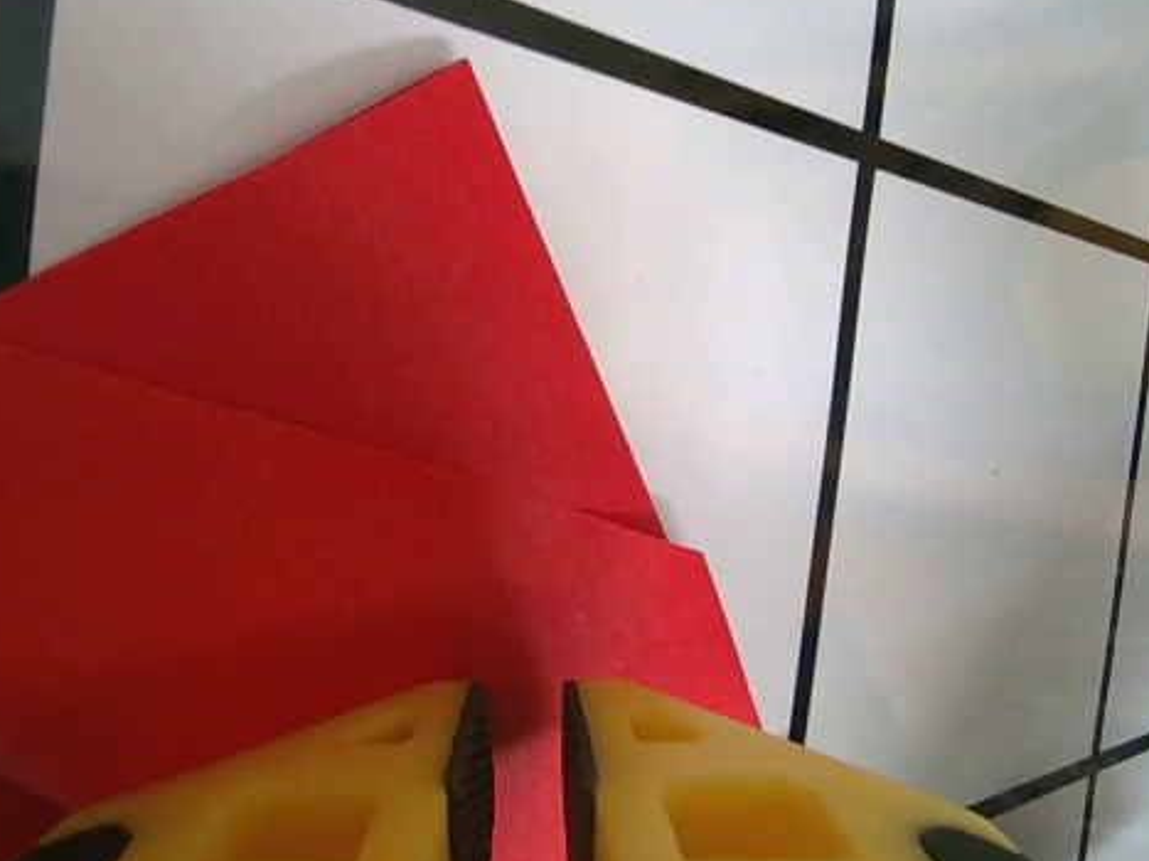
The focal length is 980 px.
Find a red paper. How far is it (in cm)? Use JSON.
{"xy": [104, 581], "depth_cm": 6.5}
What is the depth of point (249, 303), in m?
0.072
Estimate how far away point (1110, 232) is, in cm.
17.2
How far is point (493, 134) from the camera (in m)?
0.088
